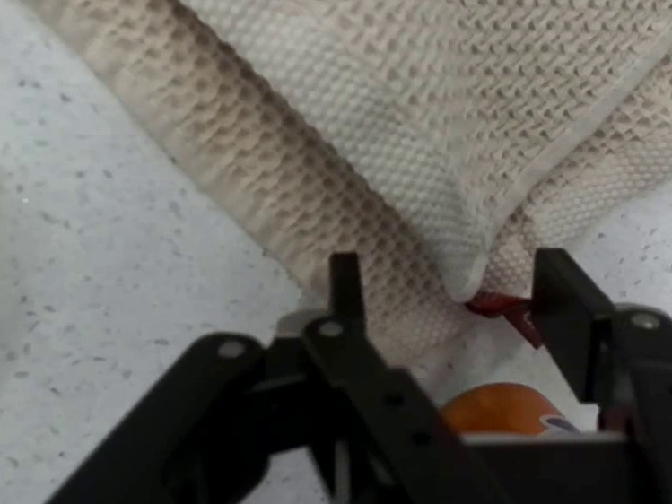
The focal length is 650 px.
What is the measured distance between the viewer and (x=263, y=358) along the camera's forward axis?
0.119m

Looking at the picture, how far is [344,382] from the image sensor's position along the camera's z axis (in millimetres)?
103

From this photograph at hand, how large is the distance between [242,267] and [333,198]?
0.032 metres

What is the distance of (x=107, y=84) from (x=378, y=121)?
6.6cm

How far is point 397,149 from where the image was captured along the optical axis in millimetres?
153

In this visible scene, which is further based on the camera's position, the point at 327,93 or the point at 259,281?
the point at 259,281

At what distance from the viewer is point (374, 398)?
0.319ft

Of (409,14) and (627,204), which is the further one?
(627,204)

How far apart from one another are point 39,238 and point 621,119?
165 mm

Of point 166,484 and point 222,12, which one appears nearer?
point 166,484

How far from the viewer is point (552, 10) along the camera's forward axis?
172 mm

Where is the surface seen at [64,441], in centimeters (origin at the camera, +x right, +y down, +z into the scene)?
(-7.7, 5.3, 18.7)

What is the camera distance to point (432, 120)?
157 mm

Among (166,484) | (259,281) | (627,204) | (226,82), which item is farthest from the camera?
(627,204)

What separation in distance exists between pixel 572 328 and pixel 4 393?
0.478 feet

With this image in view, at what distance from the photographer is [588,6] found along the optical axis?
0.570 feet

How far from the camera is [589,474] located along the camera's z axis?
0.089 metres

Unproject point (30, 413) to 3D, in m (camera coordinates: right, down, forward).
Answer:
(-0.084, 0.044, 0.182)

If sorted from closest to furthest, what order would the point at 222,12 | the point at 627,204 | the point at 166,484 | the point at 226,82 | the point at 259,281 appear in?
1. the point at 166,484
2. the point at 222,12
3. the point at 226,82
4. the point at 259,281
5. the point at 627,204

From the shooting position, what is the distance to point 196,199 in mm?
172

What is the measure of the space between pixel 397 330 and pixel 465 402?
37 mm

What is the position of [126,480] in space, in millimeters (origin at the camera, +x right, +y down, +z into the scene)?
(-28, 30, 88)

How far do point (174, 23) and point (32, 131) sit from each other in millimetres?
43
